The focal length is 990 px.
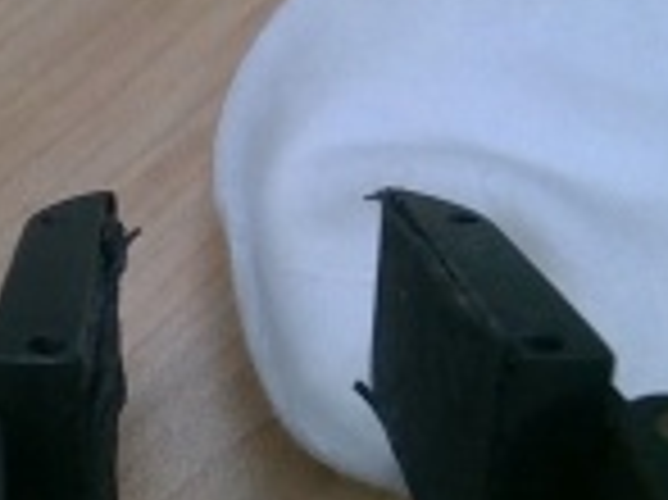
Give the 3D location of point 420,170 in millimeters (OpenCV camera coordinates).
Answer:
(10, -10, 129)

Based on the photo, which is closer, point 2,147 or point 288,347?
point 288,347

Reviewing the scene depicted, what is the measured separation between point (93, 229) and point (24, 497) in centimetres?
2.5

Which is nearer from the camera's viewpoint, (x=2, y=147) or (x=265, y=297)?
(x=265, y=297)

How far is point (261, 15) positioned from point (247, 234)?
54 mm

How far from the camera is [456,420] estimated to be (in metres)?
0.083

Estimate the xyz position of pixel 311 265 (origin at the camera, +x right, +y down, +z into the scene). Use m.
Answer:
(-0.003, 0.002, 0.113)

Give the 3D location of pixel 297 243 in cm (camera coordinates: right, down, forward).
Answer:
(-0.5, -0.1, 11.6)

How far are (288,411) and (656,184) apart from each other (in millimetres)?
60

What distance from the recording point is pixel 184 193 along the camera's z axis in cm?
13.5

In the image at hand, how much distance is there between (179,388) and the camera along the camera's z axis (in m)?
0.124

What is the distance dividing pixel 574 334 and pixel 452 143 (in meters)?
0.058

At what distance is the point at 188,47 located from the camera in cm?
14.9

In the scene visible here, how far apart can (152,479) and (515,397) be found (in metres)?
0.057

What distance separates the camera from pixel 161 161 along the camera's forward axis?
13.9 centimetres

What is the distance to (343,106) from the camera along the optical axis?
0.134m

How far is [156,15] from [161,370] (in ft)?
0.192

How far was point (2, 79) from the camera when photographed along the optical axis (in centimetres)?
14.1

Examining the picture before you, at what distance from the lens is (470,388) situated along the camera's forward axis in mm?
81

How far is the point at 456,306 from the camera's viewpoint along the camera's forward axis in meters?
0.084
